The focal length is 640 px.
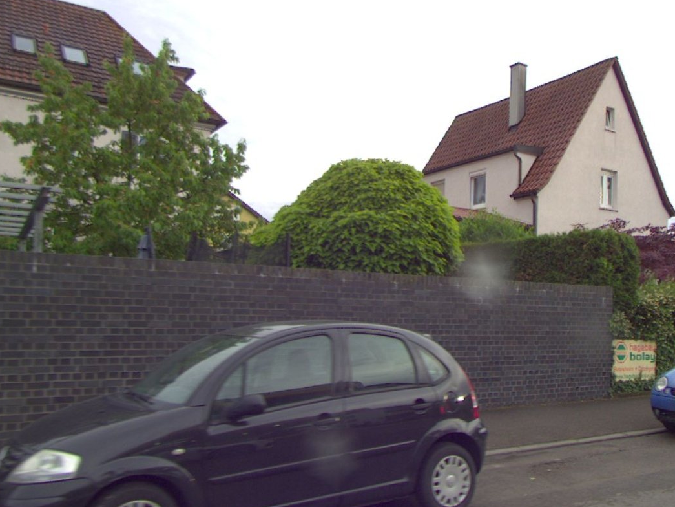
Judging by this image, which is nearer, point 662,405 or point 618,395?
point 662,405

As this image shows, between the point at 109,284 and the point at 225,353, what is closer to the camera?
the point at 225,353

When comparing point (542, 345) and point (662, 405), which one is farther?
point (542, 345)

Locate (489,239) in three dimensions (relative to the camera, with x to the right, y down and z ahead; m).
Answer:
(3.29, -0.28, 13.69)

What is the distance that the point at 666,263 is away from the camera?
15118mm

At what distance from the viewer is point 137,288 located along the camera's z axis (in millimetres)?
7291

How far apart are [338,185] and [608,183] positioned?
17195 mm

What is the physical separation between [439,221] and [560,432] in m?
4.00

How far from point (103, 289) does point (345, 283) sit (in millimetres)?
3112

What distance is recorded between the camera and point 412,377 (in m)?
5.00

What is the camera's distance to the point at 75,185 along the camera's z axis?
536 inches

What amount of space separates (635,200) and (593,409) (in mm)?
17688

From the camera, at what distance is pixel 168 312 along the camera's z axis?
7431 millimetres

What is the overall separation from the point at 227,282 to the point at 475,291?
4.01 meters

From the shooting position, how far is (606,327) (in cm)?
1123

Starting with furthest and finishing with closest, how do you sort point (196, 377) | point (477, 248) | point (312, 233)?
1. point (477, 248)
2. point (312, 233)
3. point (196, 377)

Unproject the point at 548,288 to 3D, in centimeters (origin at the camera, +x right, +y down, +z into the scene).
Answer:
(354, 57, 1061)

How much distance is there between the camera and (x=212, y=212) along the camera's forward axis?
17.8 meters

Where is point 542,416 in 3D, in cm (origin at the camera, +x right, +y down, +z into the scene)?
(297, 225, 897)

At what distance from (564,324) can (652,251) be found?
6.19 m

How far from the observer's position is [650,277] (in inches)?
501

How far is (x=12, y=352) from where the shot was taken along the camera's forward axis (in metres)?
6.65

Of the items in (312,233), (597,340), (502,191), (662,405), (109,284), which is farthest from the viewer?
(502,191)
